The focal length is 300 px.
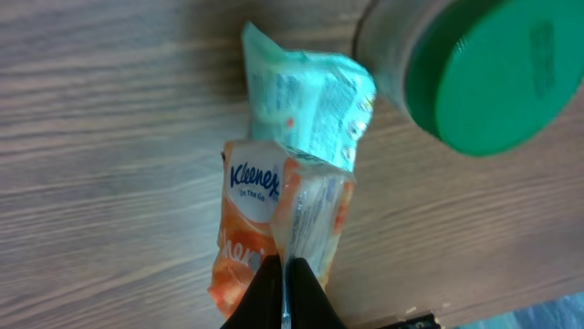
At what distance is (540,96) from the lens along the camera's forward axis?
0.119 m

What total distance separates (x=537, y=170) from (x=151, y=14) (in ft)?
1.107

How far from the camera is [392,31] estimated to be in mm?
138

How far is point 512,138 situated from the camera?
5.03 inches

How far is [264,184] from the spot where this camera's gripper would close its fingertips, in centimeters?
3.0

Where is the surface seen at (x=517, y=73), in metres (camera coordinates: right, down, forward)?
(0.087, -0.034, 0.112)

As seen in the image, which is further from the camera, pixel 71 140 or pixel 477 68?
pixel 71 140

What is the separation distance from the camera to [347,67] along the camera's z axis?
0.515 feet

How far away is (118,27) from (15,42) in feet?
0.157

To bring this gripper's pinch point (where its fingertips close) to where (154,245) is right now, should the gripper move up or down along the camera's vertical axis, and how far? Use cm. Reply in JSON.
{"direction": "down", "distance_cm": 2.9}

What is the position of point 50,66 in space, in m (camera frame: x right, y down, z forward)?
(-0.124, -0.050, 0.152)

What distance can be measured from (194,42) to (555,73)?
0.539 feet

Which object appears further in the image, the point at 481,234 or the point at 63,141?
the point at 481,234

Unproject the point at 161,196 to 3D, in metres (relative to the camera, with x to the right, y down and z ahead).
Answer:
(-0.090, 0.023, 0.207)

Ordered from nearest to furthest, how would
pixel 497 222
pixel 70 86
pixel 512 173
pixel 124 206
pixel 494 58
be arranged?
1. pixel 494 58
2. pixel 70 86
3. pixel 124 206
4. pixel 512 173
5. pixel 497 222

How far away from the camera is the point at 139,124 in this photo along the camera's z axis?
177 millimetres

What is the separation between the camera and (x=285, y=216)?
0.091 meters

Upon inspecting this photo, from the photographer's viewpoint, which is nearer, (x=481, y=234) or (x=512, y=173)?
(x=512, y=173)

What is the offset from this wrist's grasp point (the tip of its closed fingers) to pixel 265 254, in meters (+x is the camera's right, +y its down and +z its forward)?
(-0.008, -0.004, 0.006)

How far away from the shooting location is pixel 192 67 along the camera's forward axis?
16.6 cm

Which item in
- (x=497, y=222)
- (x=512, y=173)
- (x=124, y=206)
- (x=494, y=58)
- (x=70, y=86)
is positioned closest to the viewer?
(x=494, y=58)

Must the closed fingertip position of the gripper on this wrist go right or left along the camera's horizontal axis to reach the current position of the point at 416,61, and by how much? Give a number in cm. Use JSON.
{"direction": "right", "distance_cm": 5.3}

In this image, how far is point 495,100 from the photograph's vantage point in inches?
4.58

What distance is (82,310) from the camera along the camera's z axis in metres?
0.253

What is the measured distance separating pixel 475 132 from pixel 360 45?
0.271 feet

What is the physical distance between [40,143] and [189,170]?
0.084 m

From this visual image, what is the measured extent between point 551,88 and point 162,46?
0.591ft
